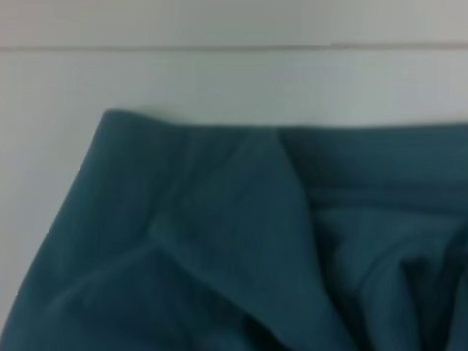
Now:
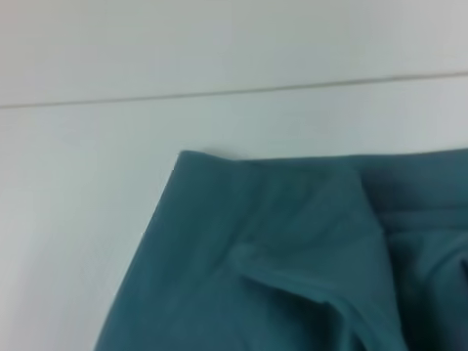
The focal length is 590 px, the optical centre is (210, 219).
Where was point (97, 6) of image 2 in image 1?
out of view
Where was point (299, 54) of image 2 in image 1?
[242, 10]
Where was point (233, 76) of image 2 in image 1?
[169, 30]
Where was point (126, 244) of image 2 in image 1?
[44, 212]
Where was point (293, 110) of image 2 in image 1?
[234, 73]
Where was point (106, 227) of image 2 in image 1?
[21, 191]
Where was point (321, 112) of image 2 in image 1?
[264, 77]
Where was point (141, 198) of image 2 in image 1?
[62, 161]
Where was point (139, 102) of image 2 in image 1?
[62, 52]
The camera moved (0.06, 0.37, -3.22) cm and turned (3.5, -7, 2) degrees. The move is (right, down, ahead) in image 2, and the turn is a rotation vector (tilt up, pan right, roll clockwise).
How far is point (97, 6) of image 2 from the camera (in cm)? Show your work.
Same point in image 1: out of view, so can't triangulate
Estimated depth ≈ 58.9 cm
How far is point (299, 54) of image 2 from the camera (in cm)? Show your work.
Same point in image 1: (242, 10)
Lens distortion: small
Without the rotation = (242, 10) rotated by (-3.5, 7, -2) degrees = (307, 45)
Parallax in y = 45 − 54 = -9 px, too small to triangulate
Estimated depth ≈ 42.6 cm
